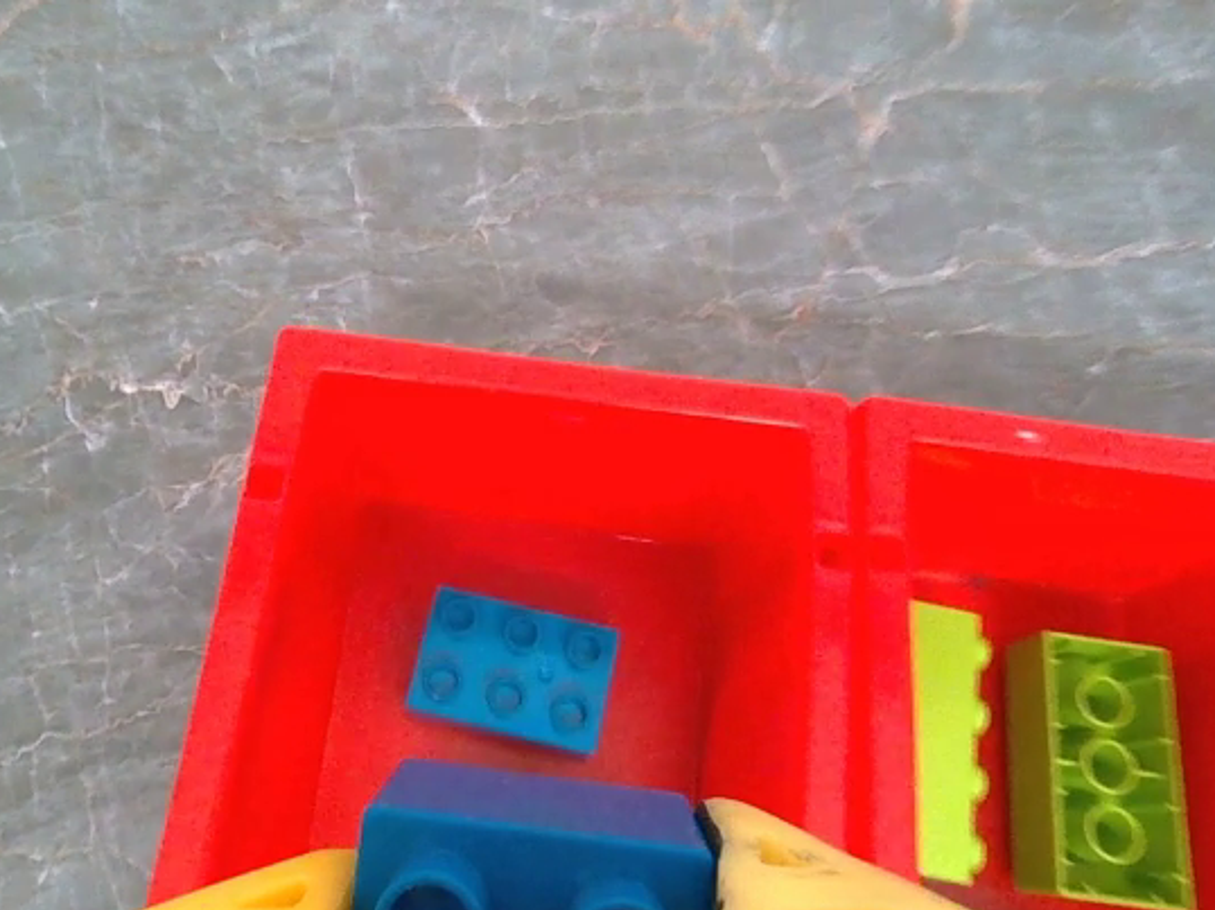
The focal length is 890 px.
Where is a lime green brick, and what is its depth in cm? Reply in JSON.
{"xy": [1096, 777], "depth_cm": 22.1}
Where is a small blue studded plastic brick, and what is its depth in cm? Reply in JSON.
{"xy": [504, 667], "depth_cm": 21.9}
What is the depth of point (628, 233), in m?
0.286
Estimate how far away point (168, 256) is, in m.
0.276
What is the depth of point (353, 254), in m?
0.279
